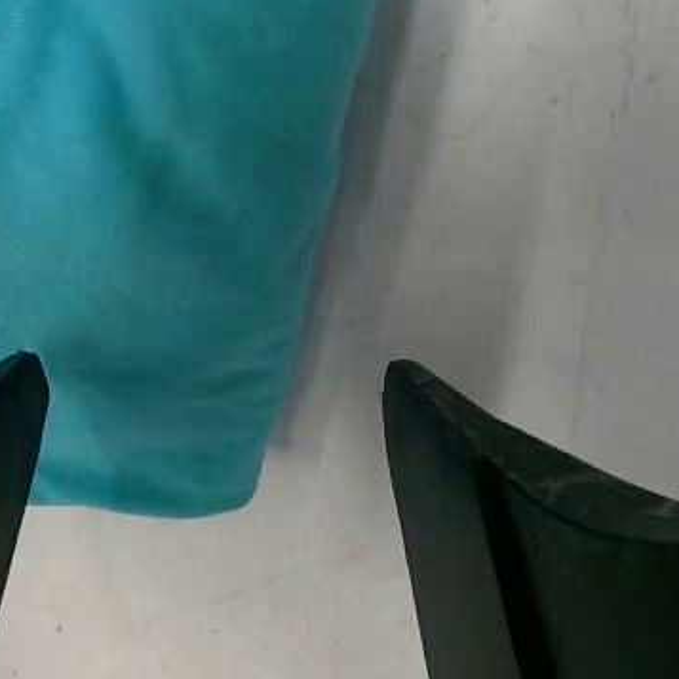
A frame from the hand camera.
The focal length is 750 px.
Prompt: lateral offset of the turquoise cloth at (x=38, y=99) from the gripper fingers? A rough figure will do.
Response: left 3 centimeters

